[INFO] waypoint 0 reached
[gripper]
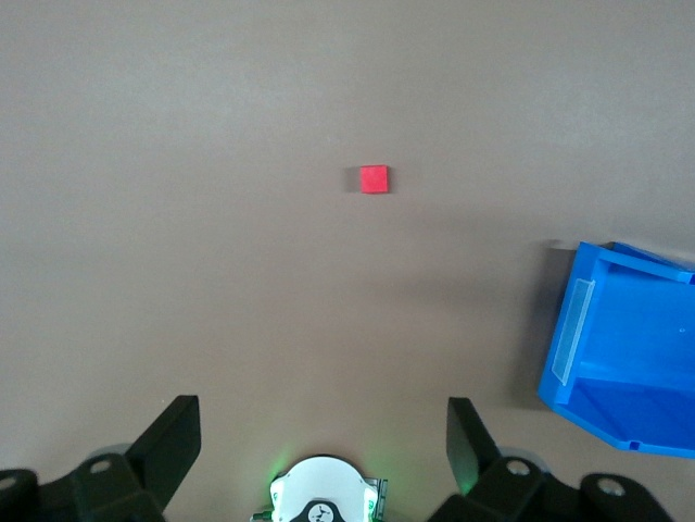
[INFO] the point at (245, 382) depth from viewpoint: 26.4 inches.
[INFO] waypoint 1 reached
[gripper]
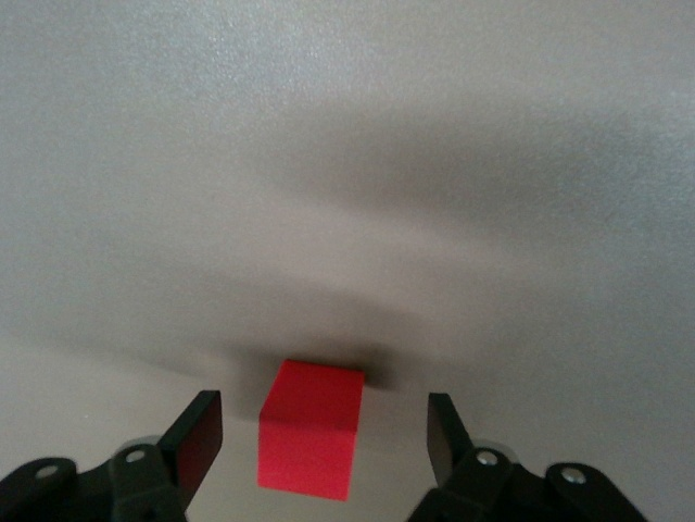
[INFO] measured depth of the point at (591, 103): 4.7 inches.
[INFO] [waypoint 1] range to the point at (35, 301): 6.5 inches.
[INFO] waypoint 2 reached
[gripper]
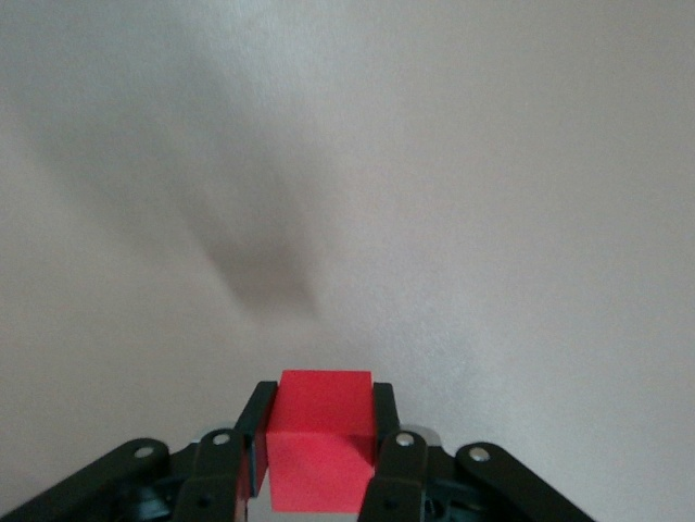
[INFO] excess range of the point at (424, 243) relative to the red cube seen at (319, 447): 3.4 inches.
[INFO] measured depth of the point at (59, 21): 7.5 inches.
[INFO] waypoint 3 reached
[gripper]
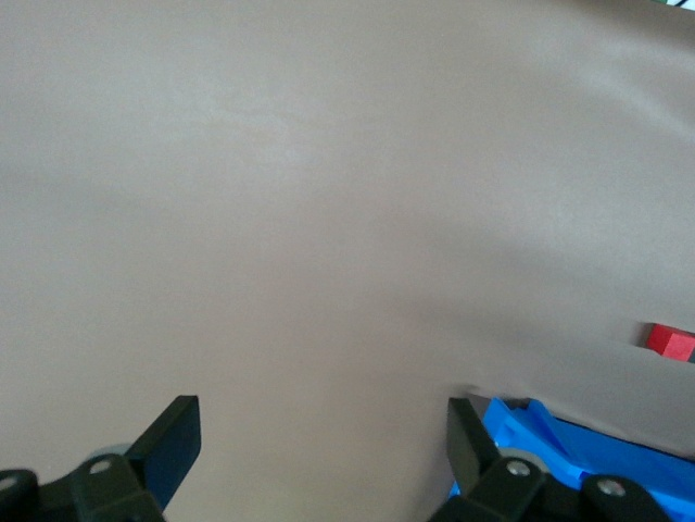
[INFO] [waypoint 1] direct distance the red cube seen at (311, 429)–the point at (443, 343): 2.1 inches.
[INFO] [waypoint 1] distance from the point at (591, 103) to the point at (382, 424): 5.2 inches.
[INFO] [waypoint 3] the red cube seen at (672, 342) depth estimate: 21.4 inches.
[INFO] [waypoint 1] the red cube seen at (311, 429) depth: 5.4 inches.
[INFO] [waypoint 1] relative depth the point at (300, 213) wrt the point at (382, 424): -1.1 inches.
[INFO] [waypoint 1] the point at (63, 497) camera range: 3.9 inches.
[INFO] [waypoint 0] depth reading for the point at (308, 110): 22.0 inches.
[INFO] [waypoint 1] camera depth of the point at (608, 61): 4.5 inches.
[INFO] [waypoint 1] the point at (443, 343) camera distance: 5.9 inches.
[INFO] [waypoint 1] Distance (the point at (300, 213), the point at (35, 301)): 4.5 inches.
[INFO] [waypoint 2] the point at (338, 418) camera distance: 5.4 inches.
